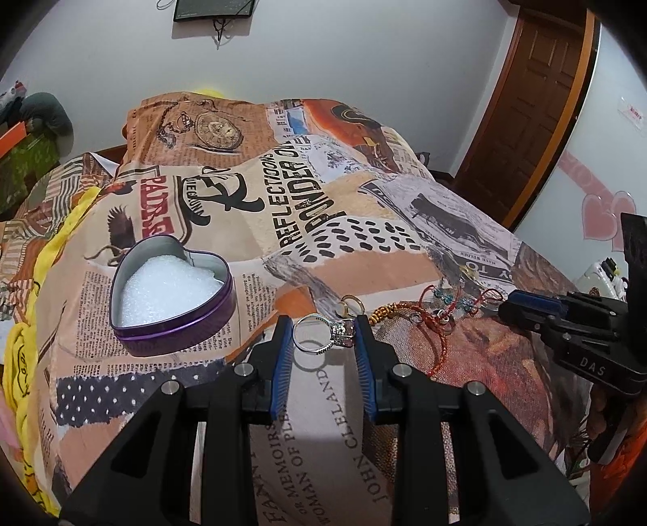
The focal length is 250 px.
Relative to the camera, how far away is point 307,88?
1197mm

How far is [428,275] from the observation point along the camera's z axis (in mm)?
201

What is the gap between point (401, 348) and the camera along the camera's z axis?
14.3 cm

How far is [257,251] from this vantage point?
0.236 m

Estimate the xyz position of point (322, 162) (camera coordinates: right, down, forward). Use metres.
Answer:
(-0.003, -0.155, 0.372)

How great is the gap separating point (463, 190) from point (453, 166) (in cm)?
25.9

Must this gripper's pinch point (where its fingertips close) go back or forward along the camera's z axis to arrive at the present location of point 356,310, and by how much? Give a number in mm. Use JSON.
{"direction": "forward", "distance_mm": 33}

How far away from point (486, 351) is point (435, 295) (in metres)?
0.064

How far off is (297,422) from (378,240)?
166 millimetres

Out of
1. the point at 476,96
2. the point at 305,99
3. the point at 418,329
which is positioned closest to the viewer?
the point at 418,329

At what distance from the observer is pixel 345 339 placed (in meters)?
0.121

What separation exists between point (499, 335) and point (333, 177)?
0.280 meters

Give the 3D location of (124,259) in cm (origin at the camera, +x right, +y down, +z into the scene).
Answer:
(-16.3, -0.1, 15.4)

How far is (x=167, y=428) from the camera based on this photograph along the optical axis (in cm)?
4.6

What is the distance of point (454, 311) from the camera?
6.89 inches

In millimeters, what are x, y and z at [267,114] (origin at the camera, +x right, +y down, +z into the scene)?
(-175, -455, 663)

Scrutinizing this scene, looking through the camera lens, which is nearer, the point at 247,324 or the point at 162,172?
the point at 247,324

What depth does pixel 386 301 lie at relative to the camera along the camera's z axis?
6.84 inches

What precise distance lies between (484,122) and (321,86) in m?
1.407

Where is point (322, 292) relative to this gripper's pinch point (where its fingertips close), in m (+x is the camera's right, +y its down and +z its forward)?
(-0.001, -0.013, 0.036)

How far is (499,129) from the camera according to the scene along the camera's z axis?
4.617ft

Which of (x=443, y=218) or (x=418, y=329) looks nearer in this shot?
(x=418, y=329)

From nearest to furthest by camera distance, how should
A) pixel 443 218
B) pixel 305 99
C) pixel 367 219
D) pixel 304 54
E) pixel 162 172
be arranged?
1. pixel 367 219
2. pixel 443 218
3. pixel 162 172
4. pixel 305 99
5. pixel 304 54

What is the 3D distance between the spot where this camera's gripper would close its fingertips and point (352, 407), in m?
0.047

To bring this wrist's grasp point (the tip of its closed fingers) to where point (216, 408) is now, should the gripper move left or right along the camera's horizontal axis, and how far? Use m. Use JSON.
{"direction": "left", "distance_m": 0.031}

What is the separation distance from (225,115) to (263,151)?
0.591ft
